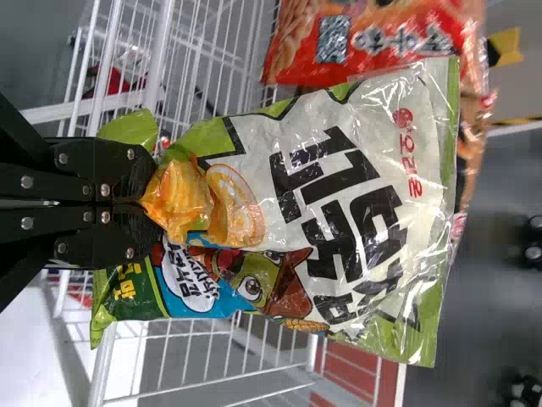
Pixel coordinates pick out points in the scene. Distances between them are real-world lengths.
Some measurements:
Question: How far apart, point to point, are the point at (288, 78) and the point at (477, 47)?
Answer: Approximately 18.2cm.

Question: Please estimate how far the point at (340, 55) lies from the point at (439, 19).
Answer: Approximately 9.6cm.

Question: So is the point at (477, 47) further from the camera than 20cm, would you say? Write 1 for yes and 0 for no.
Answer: 1

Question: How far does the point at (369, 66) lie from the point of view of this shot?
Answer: Approximately 32.9cm.

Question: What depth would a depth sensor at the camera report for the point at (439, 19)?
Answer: Approximately 31.4cm.

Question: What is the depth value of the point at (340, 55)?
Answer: Approximately 33.5cm.

